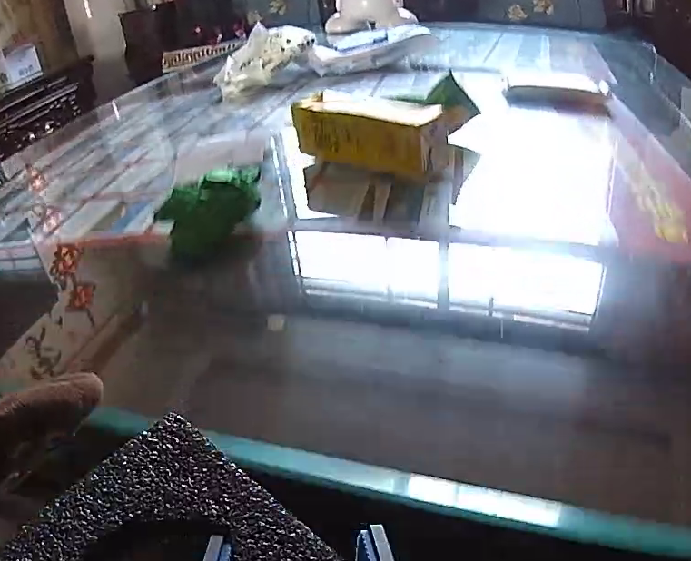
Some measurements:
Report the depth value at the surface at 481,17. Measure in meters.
The surface at 481,17 sits about 1.992 m away.
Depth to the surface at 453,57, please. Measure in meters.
0.846 m, roughly.
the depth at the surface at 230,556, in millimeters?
Estimated at 100 mm.
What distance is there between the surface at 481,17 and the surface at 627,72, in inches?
About 55.0 in, straight-line.
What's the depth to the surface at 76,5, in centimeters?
227.8 cm from the camera.
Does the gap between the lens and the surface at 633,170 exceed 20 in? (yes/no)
no
